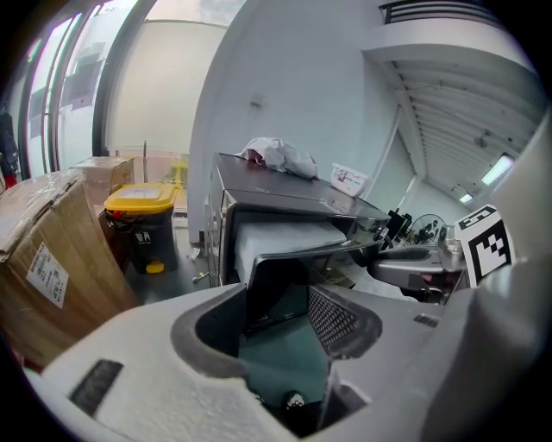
What's the distance from my viewpoint to the spot at 264,151?
The depth is 0.367m.
Which has more distance from the camera: the spot at 325,178 or the spot at 239,191?
Probably the spot at 325,178.
Which is more close to camera, the spot at 367,227 or the spot at 322,110?
The spot at 367,227.
From where this photo was taken, how far away is the spot at 304,142?
Maybe 1.011m.
